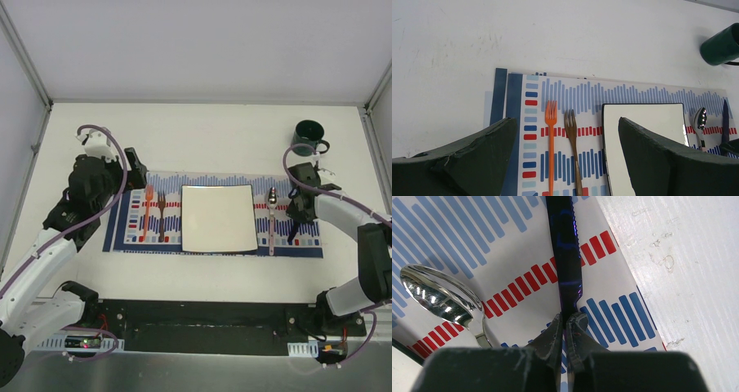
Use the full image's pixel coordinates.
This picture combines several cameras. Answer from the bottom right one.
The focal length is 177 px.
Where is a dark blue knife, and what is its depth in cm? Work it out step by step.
Location: (565, 249)
Endpoints: (555, 262), (580, 259)
Span in the image = √((580 - 555)² + (262 - 259)²) = 25 px
Real span ≈ 1.9 cm
Depth = focal length × real span / span in the image = 177 × 1.9 / 25 = 13.5 cm
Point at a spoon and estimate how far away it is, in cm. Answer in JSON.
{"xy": [436, 296], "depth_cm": 12.2}
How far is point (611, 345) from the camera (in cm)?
16.1
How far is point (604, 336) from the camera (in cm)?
15.8
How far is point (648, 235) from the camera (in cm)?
12.9
